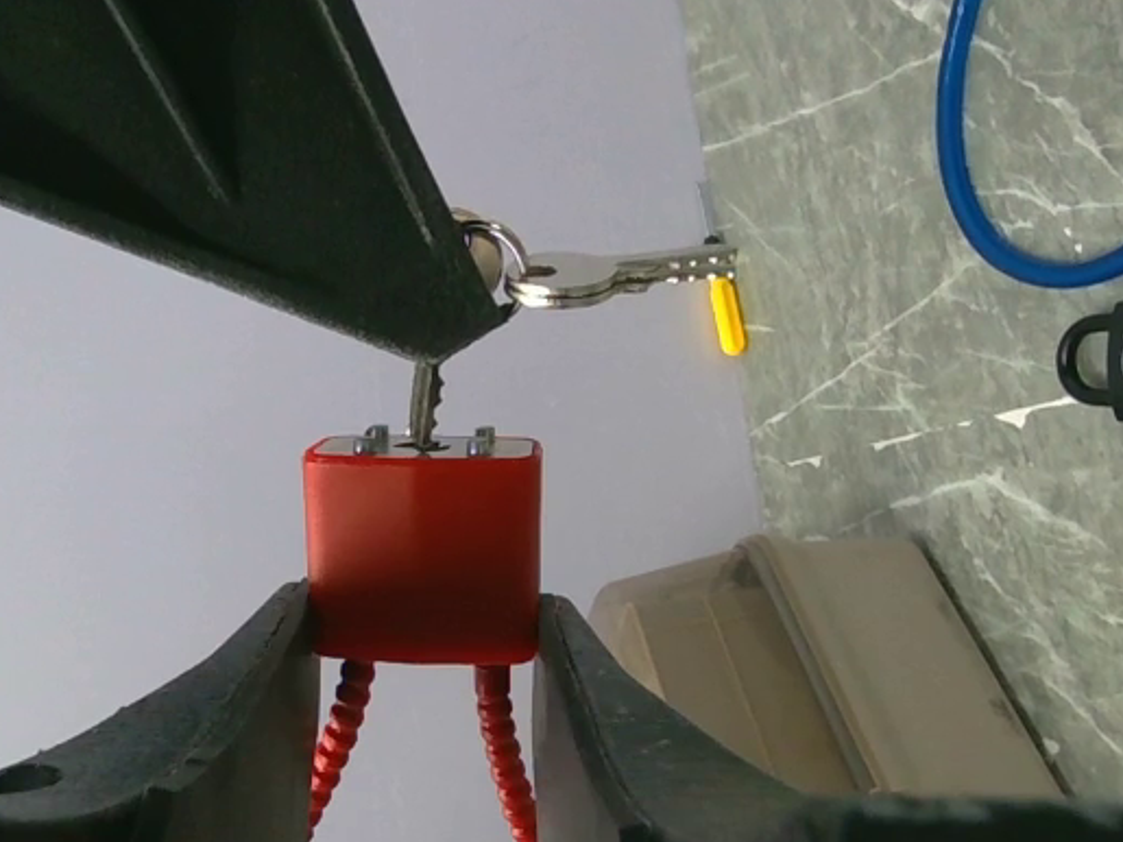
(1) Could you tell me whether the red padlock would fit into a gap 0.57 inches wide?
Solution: no
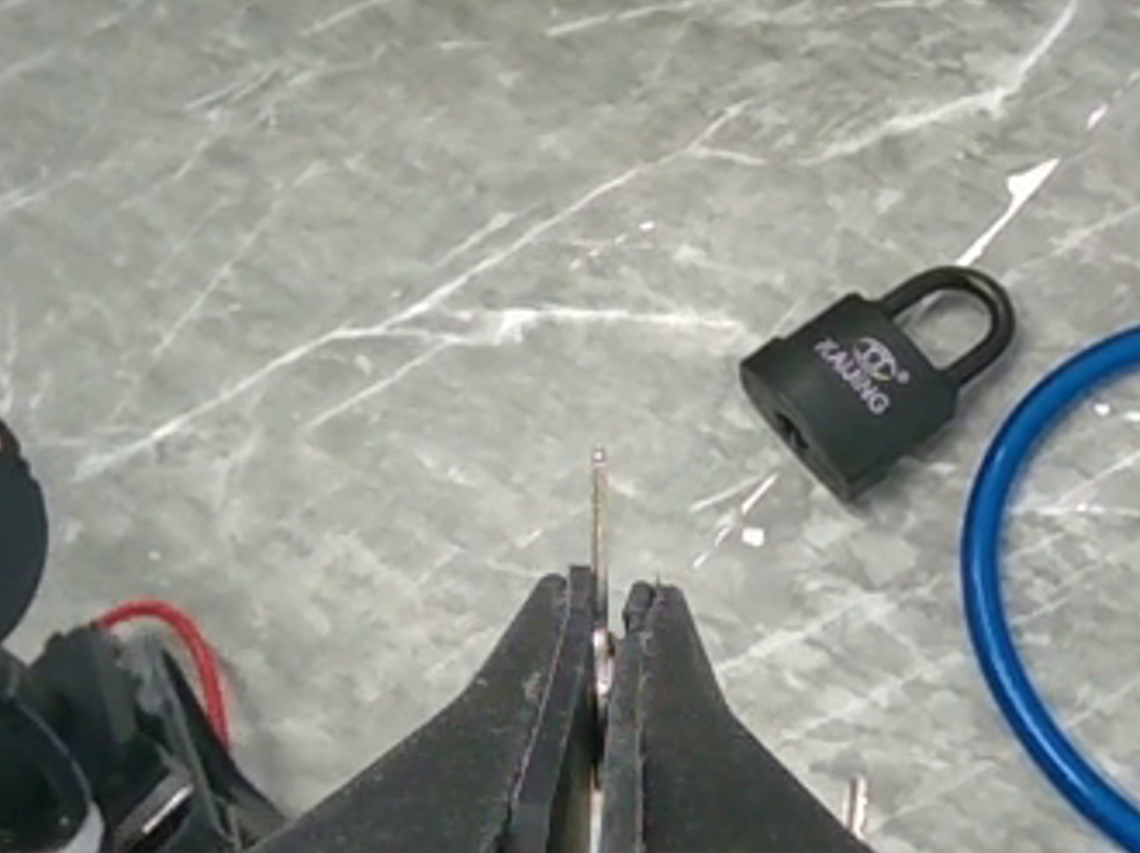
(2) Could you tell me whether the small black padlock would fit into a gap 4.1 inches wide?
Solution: yes
